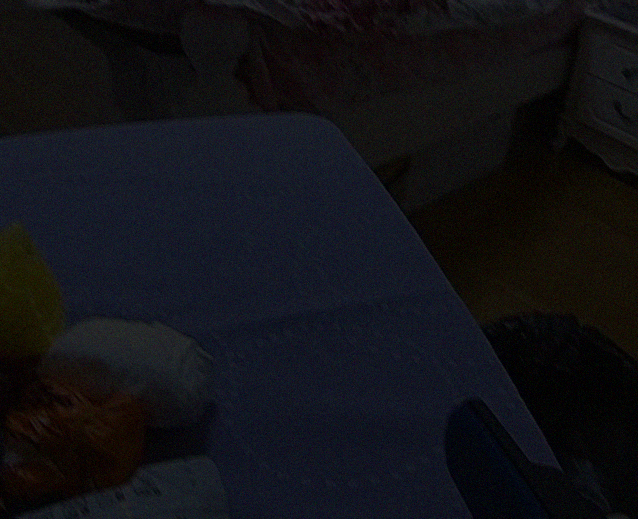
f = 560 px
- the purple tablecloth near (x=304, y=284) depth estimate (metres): 0.30
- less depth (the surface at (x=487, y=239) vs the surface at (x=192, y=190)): surface at (x=192, y=190)
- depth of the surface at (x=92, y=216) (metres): 0.34
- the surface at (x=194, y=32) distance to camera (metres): 0.68
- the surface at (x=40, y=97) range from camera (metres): 1.25
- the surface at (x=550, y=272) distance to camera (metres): 1.37
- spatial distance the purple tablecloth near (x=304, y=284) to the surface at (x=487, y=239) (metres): 1.24
